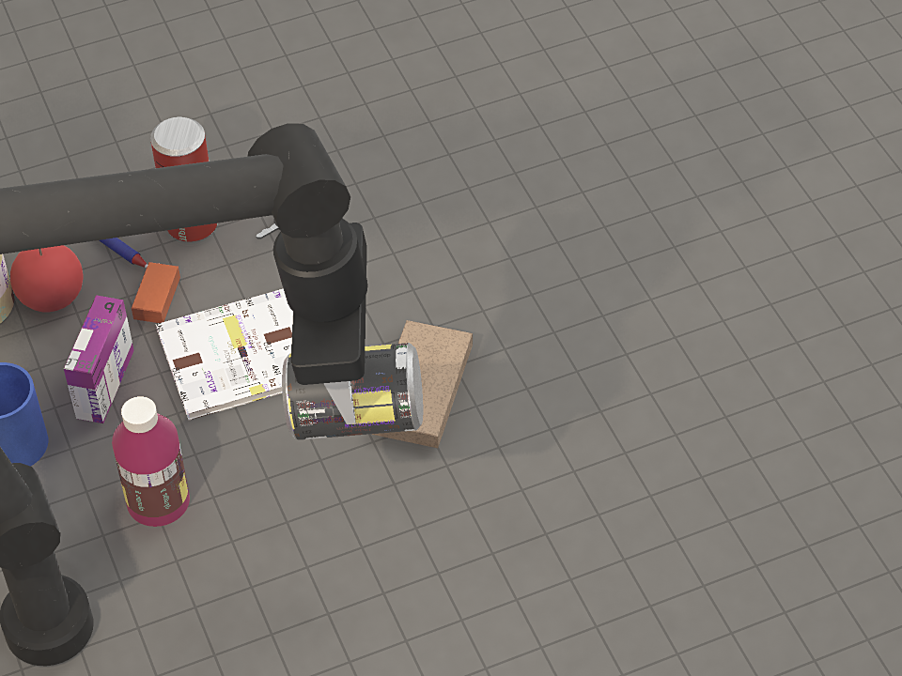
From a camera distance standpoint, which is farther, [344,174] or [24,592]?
[344,174]

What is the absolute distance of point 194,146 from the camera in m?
1.99

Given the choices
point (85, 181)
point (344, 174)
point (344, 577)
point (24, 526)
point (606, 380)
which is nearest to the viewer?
point (85, 181)

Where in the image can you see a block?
[155, 292]

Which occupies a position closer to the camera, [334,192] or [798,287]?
[334,192]

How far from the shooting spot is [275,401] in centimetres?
195.9

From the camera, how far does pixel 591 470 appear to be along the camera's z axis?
6.245ft

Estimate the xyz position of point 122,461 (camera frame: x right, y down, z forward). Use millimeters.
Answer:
(-289, 109, 1801)

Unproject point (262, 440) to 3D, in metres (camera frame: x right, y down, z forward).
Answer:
(-0.177, 0.097, 1.930)

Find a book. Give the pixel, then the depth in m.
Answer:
[228, 353], 1.983 m

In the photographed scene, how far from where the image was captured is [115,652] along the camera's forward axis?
1.79 meters

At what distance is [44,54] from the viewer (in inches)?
89.21

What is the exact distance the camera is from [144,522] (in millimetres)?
1868

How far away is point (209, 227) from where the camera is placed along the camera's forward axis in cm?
208.0

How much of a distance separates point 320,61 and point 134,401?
0.60 m

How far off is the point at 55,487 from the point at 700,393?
0.61 meters

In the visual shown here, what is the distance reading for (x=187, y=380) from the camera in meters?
1.96

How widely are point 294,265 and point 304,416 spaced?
177mm

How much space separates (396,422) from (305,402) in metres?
0.08
